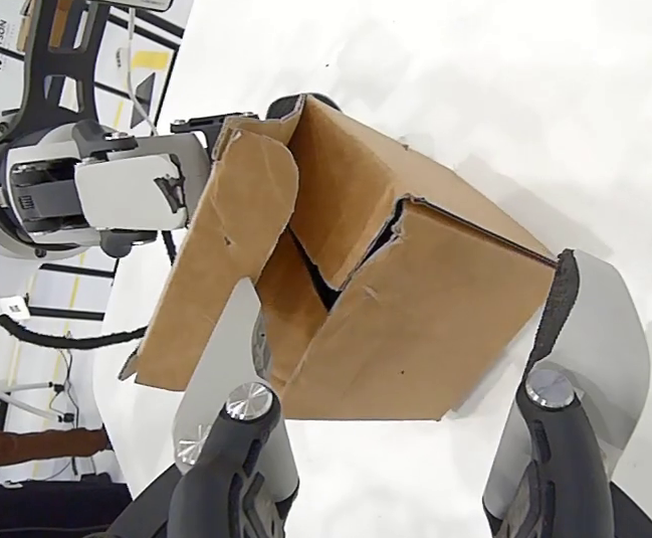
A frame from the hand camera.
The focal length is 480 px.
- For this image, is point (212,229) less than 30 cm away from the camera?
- Yes.
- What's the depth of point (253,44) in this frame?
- ~40.7 cm.
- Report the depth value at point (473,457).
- ~18.8 cm.
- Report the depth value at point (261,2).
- ~40.6 cm.
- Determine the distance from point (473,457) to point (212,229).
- ~13.3 cm.
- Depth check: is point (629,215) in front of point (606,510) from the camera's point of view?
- No.
